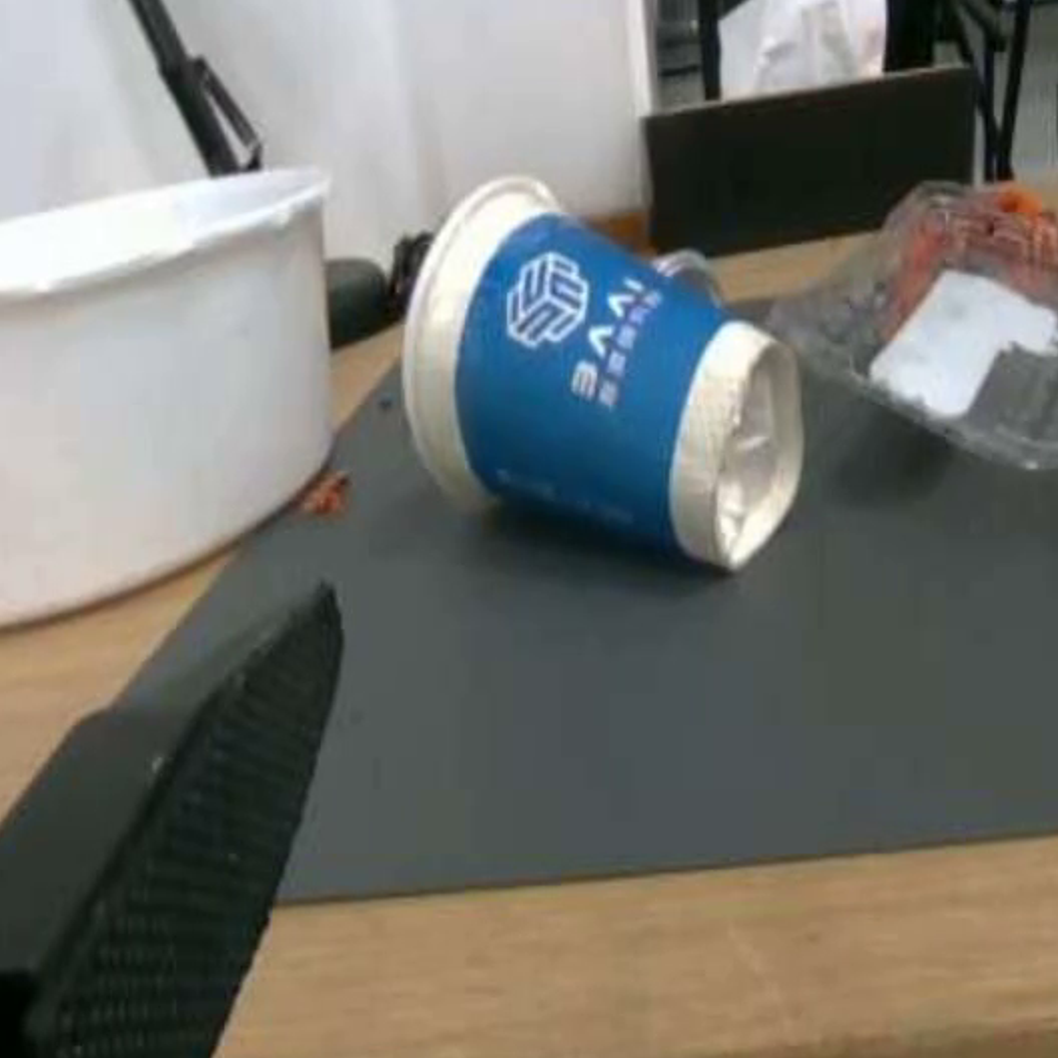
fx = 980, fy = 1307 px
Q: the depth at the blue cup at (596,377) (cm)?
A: Roughly 29.6 cm.
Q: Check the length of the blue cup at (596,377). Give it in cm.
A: Roughly 13.1 cm.
